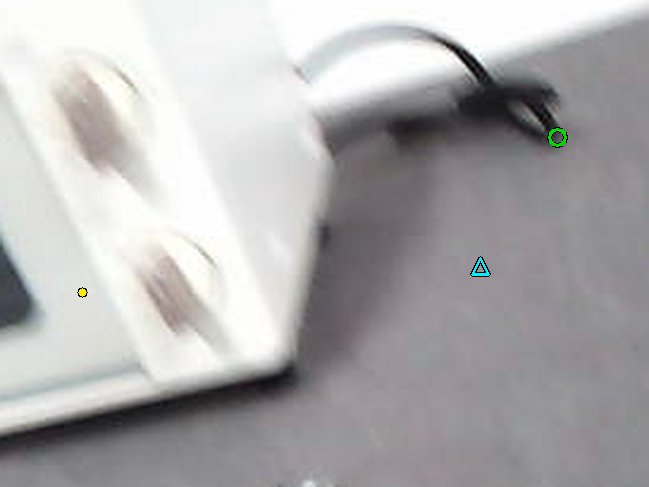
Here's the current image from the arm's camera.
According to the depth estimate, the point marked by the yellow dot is 46 cm from the camera.
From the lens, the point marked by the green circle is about 64 cm away.
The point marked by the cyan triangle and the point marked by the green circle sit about 14 cm from each other.
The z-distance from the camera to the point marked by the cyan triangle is 54 cm.
